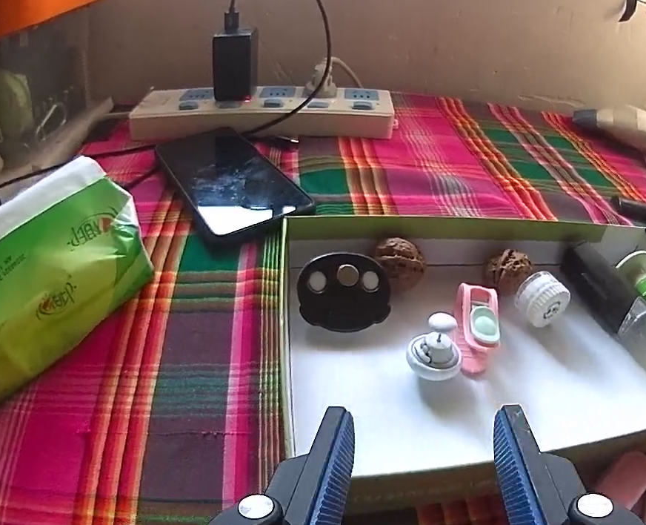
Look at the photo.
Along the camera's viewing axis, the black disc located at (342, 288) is 9 inches out.
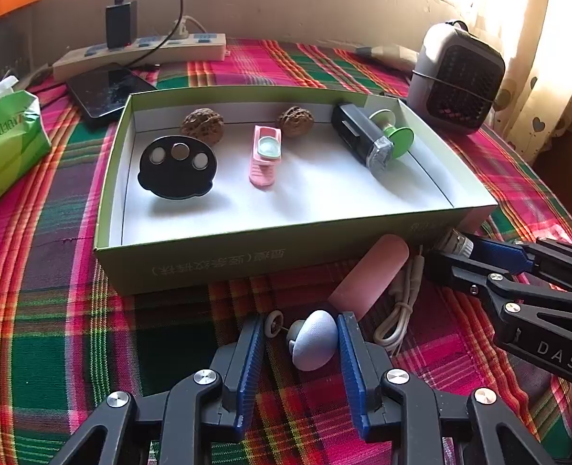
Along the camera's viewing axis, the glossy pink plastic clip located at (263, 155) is 7 inches out.
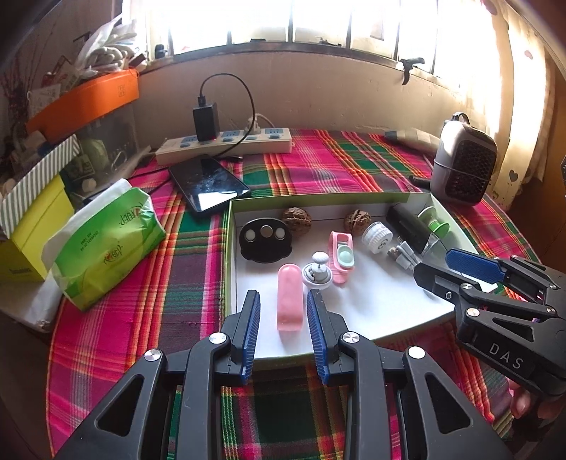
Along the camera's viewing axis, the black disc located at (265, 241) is 7 inches out.
